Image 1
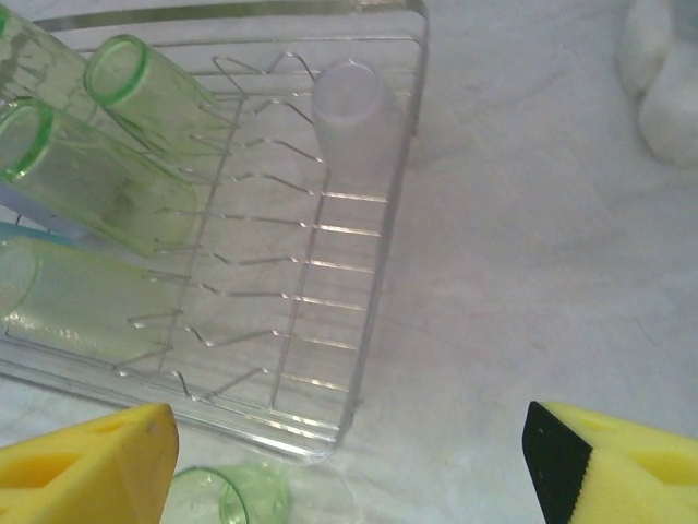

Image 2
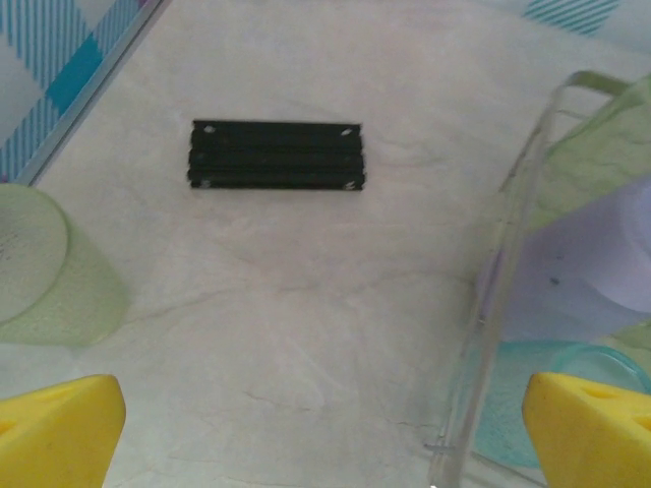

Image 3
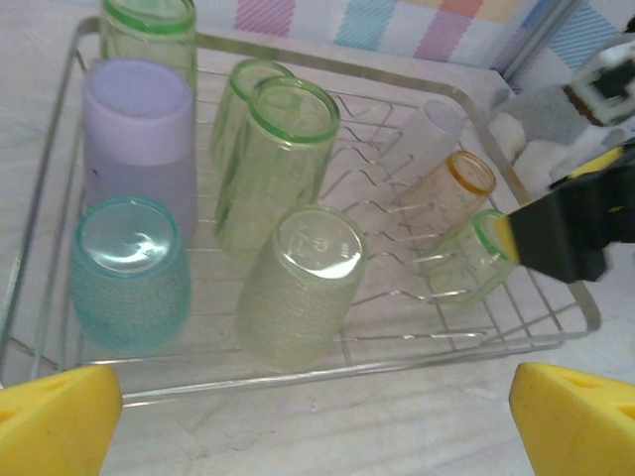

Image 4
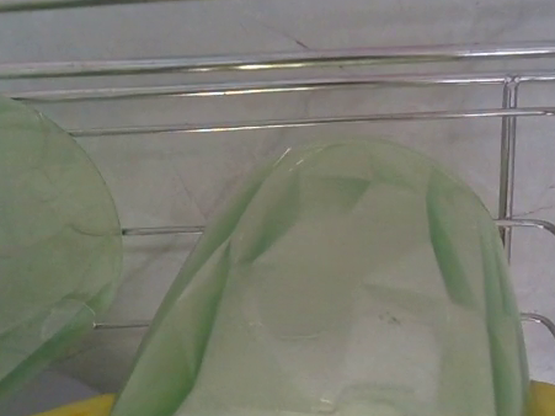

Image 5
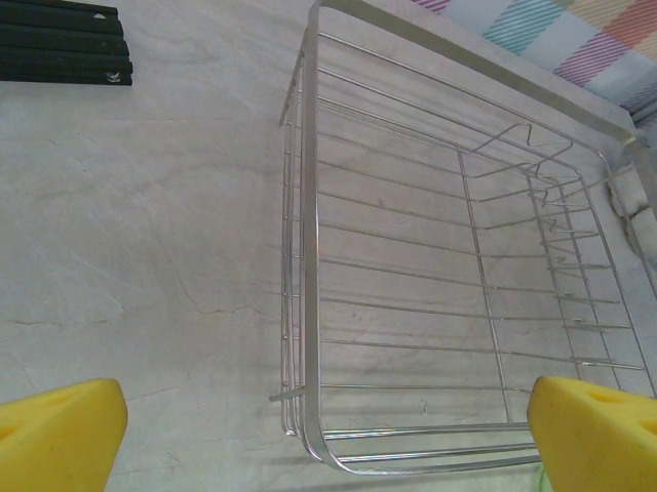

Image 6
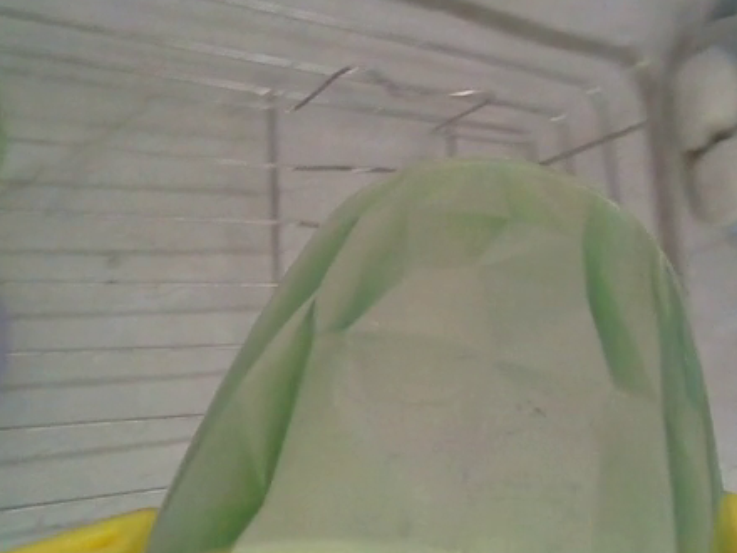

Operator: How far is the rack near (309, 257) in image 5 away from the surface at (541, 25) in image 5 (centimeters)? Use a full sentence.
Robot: A straight line from the rack near (309, 257) in image 5 to the surface at (541, 25) in image 5 would be 65.7 cm long.
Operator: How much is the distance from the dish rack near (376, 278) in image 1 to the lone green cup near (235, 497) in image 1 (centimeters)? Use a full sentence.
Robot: Going straight from the dish rack near (376, 278) in image 1 to the lone green cup near (235, 497) in image 1 covers 18.5 cm.
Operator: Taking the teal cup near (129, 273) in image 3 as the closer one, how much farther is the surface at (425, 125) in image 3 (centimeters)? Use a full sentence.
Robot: The surface at (425, 125) in image 3 sits deeper in the scene than the teal cup near (129, 273) in image 3, by 21.1 cm.
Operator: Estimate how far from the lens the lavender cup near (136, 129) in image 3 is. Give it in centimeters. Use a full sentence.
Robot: Relative to the camera, the lavender cup near (136, 129) in image 3 sits at a depth of 21.3 cm.
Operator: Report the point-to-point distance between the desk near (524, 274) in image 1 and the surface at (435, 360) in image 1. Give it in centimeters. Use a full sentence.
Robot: The real-world distance between the desk near (524, 274) in image 1 and the surface at (435, 360) in image 1 is approximately 9.3 cm.
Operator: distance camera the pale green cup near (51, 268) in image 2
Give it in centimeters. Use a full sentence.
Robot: The pale green cup near (51, 268) in image 2 has a depth from the camera of 19.3 cm.
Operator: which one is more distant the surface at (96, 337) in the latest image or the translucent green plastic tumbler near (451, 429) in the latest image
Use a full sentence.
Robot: Out of the surface at (96, 337) in the latest image and the translucent green plastic tumbler near (451, 429) in the latest image, the one further from the camera is the surface at (96, 337) in the latest image.
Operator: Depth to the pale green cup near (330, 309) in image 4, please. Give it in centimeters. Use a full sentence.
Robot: In camera coordinates, the pale green cup near (330, 309) in image 4 has a depth of 7.2 cm.
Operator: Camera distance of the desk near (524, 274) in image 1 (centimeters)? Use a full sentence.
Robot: The desk near (524, 274) in image 1 has a depth from the camera of 32.3 cm.
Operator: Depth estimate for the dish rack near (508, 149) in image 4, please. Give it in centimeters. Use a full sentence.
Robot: The picture puts the dish rack near (508, 149) in image 4 at a depth of 15.8 cm.
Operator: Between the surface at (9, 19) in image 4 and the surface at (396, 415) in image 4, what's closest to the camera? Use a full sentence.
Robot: Comparing how far the surface at (9, 19) in image 4 and the surface at (396, 415) in image 4 are from the camera, the nearer is the surface at (396, 415) in image 4.
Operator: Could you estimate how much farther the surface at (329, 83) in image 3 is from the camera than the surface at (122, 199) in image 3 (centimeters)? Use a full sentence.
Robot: The surface at (329, 83) in image 3 sits deeper in the scene than the surface at (122, 199) in image 3, by 36.2 cm.
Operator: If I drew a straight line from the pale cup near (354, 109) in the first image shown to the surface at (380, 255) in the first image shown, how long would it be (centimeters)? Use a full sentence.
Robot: In the real scene, the pale cup near (354, 109) in the first image shown and the surface at (380, 255) in the first image shown are separated by 12.3 cm, point to point.
